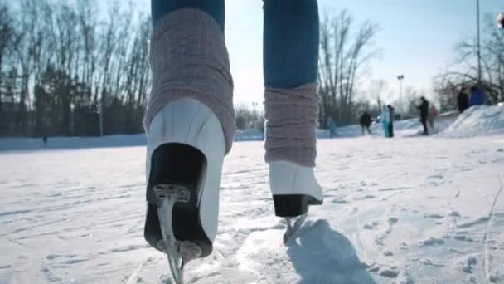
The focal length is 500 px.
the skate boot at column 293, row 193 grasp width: 91 mm
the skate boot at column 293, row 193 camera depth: 949 mm
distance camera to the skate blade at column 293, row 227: 984 mm
